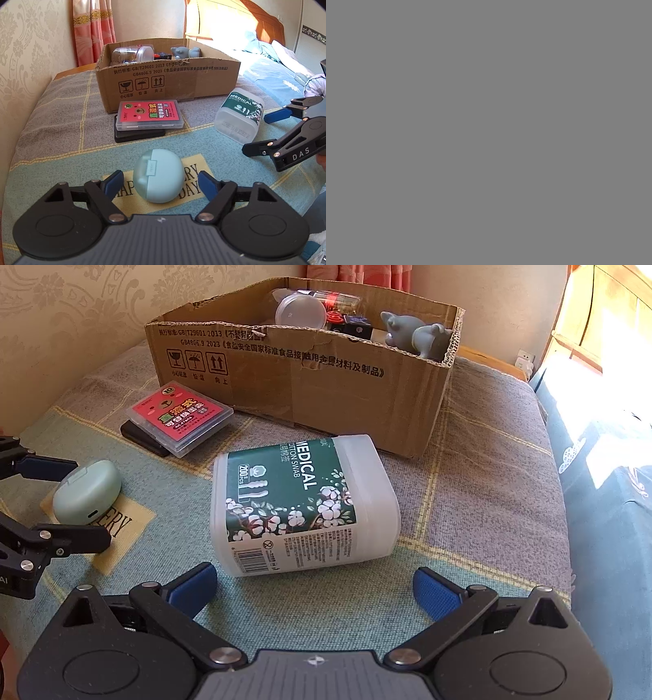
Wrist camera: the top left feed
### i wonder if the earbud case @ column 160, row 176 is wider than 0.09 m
nope

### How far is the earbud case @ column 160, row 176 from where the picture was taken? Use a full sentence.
Looking through the camera, the earbud case @ column 160, row 176 is about 0.138 m away.

